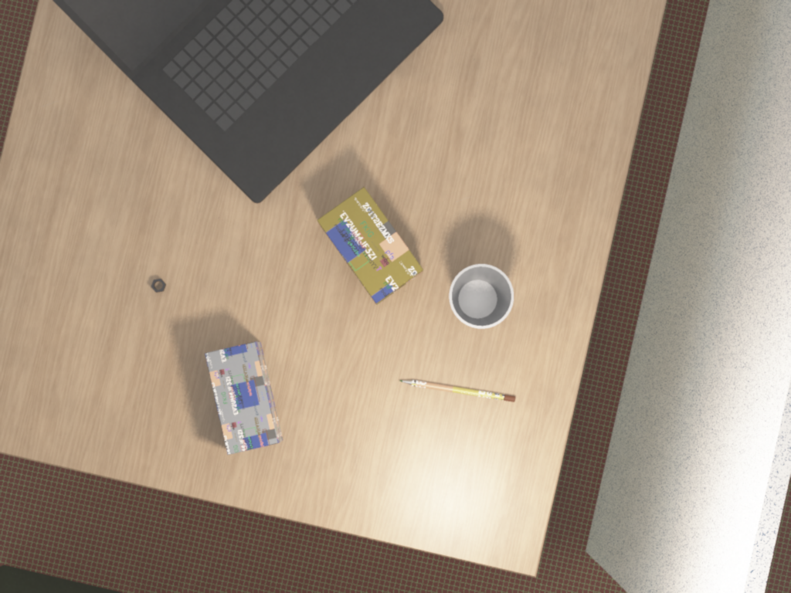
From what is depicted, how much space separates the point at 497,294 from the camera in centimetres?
203.6

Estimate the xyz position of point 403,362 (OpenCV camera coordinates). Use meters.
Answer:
(0.010, 0.083, 2.045)

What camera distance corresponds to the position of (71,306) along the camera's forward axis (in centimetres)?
204.8

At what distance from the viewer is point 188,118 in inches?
80.52

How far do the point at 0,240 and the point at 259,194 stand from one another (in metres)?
0.333

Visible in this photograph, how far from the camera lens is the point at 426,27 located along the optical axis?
6.726 ft

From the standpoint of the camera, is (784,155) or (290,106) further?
(290,106)

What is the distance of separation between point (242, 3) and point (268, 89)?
0.113m

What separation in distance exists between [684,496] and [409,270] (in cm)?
43.0

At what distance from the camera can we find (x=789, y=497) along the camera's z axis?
2694 millimetres

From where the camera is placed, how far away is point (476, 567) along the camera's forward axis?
8.822 feet

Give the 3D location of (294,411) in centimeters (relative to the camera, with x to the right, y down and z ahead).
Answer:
(-12.6, 14.5, 204.3)

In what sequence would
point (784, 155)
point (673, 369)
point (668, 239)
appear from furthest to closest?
1. point (668, 239)
2. point (673, 369)
3. point (784, 155)

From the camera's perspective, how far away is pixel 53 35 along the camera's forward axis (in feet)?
6.764

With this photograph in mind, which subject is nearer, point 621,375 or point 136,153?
point 136,153

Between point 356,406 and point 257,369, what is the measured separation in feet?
0.490

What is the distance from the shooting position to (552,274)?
2050 mm
